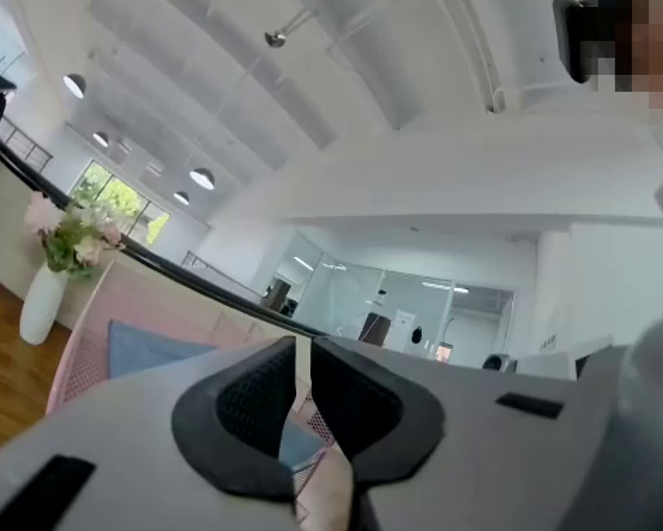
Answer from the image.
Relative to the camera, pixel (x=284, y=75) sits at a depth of 2.12 m.
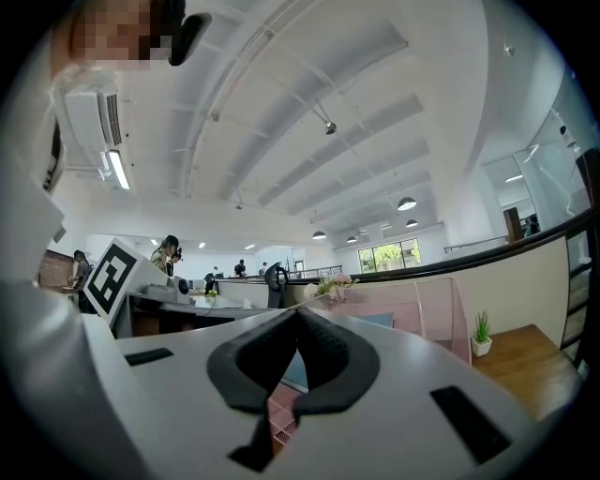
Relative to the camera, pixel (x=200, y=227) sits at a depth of 4.07 m.
